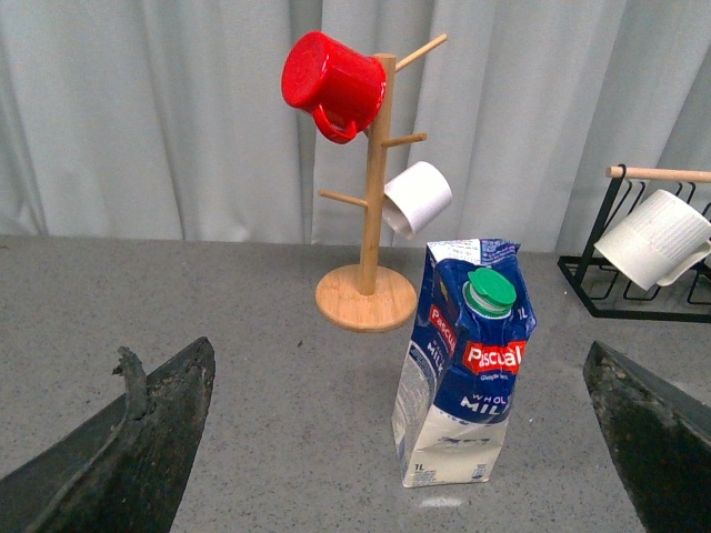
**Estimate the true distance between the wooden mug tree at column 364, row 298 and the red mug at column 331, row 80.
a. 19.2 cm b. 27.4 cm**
b

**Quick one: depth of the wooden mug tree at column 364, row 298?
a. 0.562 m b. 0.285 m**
a

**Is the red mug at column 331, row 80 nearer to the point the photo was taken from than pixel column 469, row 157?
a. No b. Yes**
b

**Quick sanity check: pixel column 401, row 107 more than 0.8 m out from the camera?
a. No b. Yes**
a

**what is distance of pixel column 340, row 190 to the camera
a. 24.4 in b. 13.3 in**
a

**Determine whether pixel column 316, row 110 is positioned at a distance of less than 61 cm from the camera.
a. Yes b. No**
a

